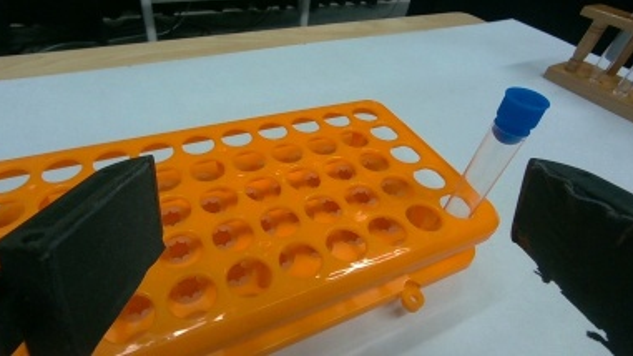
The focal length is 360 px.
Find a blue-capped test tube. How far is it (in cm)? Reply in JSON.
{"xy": [524, 107], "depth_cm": 13.8}
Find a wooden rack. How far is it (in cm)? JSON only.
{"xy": [570, 74], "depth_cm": 41.9}
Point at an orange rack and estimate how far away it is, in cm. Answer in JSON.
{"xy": [311, 233], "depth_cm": 16.5}
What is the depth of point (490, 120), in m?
0.35
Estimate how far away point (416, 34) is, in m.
0.51
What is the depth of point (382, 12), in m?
2.42
